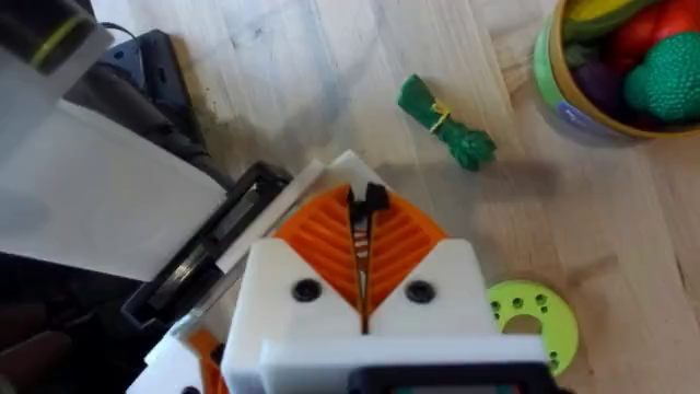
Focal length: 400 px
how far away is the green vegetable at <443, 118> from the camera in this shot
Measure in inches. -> 14.0 inches
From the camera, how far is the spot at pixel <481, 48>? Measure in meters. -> 0.373 meters
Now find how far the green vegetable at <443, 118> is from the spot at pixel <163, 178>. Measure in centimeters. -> 25.3 centimeters
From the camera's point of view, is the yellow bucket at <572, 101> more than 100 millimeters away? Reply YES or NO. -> YES
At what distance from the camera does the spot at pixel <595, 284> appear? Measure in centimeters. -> 35.9 centimeters
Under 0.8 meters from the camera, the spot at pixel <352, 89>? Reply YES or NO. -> YES
